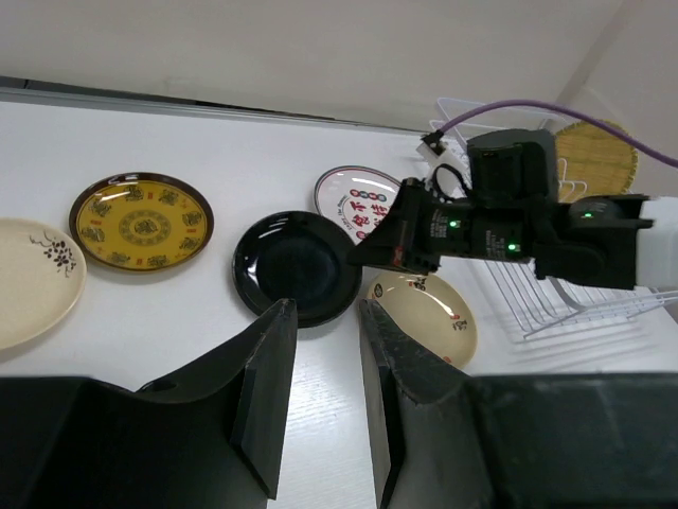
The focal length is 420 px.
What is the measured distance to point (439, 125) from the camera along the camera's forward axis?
2.757ft

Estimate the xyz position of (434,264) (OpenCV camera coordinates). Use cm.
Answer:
(10.4, 0.4, 46.5)

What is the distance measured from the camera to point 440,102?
31.59 inches

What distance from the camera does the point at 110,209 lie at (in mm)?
463

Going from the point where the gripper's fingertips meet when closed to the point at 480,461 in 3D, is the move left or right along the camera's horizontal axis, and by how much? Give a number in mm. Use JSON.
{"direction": "right", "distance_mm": 18}

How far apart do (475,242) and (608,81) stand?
68.1cm

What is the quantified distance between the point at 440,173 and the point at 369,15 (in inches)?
13.77

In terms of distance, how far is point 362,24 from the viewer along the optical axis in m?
0.644

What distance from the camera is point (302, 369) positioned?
1.400 ft

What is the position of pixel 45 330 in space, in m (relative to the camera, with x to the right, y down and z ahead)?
(-0.258, 0.060, 0.356)

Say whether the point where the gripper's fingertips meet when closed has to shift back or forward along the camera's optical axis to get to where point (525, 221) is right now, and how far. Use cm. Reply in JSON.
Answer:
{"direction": "forward", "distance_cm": 21.4}

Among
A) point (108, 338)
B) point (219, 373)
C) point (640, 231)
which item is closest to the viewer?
point (219, 373)

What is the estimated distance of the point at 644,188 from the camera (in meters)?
0.776

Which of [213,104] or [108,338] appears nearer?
[108,338]

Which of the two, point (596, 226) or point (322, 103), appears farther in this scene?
point (322, 103)

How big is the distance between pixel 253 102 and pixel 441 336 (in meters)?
0.485

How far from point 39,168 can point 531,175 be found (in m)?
0.527

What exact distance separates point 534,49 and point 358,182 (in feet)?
1.515

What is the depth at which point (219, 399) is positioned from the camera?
65mm

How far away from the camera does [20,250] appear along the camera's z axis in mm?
401

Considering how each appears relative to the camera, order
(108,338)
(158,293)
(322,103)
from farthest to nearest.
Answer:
(322,103) → (158,293) → (108,338)

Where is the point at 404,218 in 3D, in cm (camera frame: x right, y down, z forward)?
(6.3, -4.3, 42.6)

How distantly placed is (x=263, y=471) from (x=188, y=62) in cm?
65.0

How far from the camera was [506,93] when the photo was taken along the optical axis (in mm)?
846

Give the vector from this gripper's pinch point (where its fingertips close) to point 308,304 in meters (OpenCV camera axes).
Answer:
(-0.032, 0.033, 0.315)

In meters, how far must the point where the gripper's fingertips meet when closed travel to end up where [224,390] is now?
0.082
